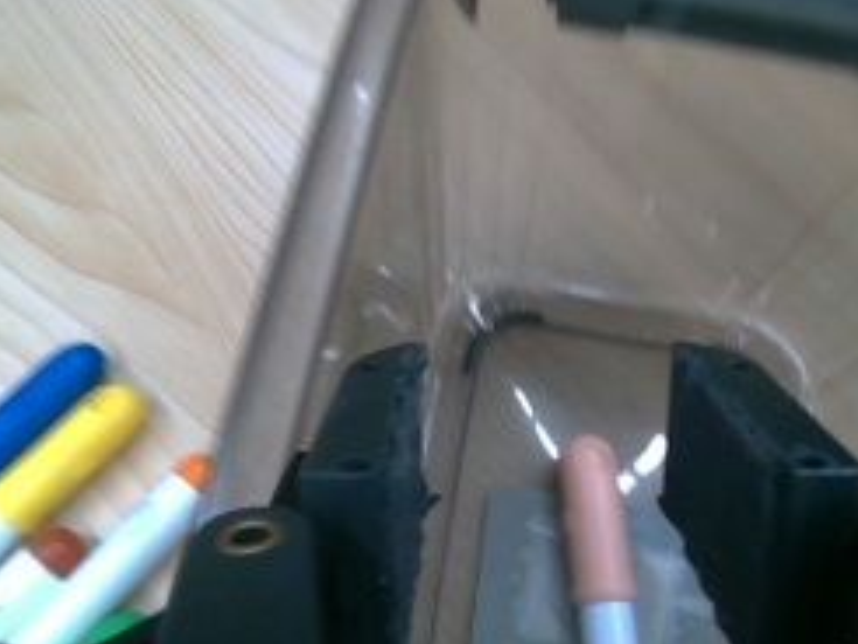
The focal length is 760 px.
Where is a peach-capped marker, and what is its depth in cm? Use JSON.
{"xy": [155, 526], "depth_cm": 20.4}
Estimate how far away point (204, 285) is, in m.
0.247
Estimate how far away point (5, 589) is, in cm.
19.4
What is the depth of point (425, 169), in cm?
17.3
